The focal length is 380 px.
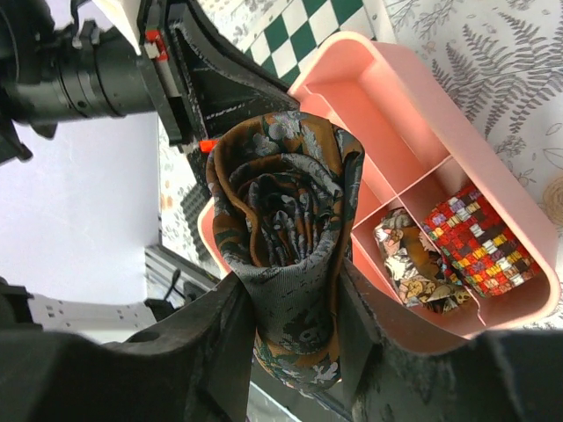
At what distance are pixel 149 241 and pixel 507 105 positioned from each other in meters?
0.83

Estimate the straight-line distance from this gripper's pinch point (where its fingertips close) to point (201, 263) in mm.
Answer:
619

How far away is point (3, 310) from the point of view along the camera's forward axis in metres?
0.42

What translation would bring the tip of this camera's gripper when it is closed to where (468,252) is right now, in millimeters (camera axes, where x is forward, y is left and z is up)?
(99, -119, -8)

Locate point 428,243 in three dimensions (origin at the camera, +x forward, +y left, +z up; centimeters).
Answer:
(28.9, -11.4, -2.5)

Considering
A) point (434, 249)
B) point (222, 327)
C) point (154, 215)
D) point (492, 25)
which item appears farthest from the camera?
point (154, 215)

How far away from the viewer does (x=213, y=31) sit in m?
0.28

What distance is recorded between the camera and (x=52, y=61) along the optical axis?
0.845 ft

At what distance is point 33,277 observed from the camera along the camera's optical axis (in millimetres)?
788

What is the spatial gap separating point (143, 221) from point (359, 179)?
87.3cm

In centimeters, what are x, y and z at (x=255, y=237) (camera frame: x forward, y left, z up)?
(12.6, 0.8, -0.9)

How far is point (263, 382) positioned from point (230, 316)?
0.59 meters

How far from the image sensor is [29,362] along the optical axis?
0.03 metres

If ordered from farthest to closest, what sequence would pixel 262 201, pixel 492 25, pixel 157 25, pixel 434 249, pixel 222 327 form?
pixel 492 25 > pixel 434 249 > pixel 157 25 > pixel 262 201 > pixel 222 327

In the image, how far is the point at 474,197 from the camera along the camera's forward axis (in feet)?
0.81

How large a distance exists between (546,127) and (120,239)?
85.1 cm

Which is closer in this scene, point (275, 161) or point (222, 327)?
point (222, 327)

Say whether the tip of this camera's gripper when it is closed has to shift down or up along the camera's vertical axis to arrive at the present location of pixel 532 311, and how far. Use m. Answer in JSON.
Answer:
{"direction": "down", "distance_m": 0.043}

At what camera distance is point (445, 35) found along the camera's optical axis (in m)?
0.34

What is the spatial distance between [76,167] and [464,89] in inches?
29.41

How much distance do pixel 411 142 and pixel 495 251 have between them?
0.14 metres

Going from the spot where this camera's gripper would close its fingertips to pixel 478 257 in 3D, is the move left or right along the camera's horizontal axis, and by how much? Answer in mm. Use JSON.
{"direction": "right", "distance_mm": 124}

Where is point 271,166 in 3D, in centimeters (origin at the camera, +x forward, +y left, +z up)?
(14.3, 0.4, 1.6)

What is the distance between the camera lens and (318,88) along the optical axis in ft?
1.02

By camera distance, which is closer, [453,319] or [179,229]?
[453,319]

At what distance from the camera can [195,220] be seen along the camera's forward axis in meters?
0.71

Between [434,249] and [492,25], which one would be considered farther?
[492,25]
